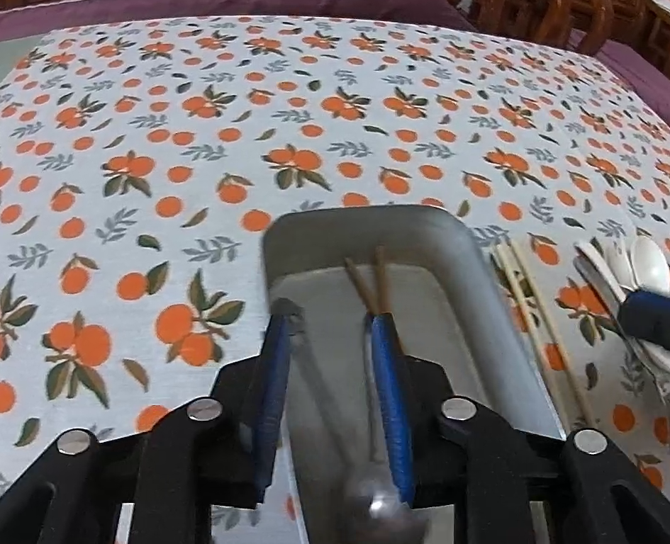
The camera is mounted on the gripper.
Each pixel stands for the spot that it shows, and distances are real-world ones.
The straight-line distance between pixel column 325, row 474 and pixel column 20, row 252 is 0.26 m.
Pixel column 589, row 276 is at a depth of 0.30 m.
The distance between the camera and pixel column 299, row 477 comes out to 0.20 m.
